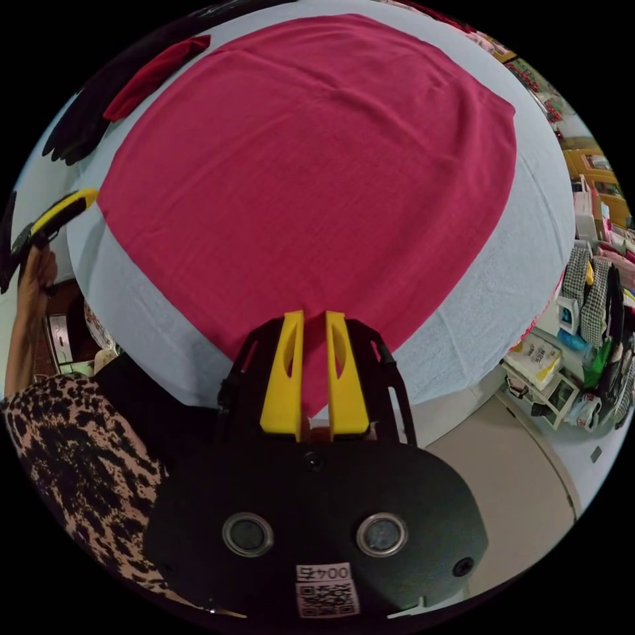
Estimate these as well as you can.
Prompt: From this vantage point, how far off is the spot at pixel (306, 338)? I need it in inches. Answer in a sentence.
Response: The estimated depth of the spot at pixel (306, 338) from the camera is 9.0 inches.

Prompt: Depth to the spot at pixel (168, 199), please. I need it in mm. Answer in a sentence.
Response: Looking through the camera, the spot at pixel (168, 199) is about 170 millimetres away.

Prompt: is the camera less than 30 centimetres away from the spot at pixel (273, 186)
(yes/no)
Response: yes

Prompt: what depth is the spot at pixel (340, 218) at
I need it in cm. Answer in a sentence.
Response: The camera sees the spot at pixel (340, 218) at a depth of 18.2 centimetres.

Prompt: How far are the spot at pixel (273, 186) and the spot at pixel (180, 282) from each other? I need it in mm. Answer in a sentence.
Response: Taking depth into account, the spot at pixel (273, 186) and the spot at pixel (180, 282) are 178 millimetres apart.

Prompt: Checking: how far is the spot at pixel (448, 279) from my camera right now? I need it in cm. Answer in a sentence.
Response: From the lens, the spot at pixel (448, 279) is about 19.4 centimetres away.

